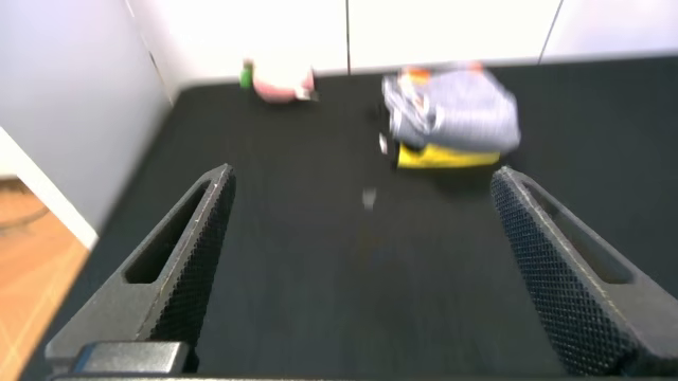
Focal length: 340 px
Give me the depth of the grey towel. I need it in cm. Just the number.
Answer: 44.5
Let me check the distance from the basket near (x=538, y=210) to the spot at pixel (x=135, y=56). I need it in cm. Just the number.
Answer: not visible
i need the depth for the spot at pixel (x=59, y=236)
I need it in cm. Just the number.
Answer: 141.8
